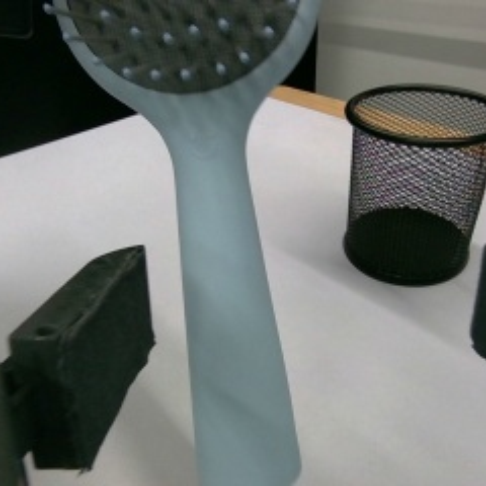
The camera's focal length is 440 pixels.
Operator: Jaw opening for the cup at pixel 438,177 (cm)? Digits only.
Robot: 7.4
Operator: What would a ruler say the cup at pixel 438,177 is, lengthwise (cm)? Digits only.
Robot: 12.4
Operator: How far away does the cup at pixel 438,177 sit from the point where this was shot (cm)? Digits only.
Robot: 23.0
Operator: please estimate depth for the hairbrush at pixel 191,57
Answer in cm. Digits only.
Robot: 11.4
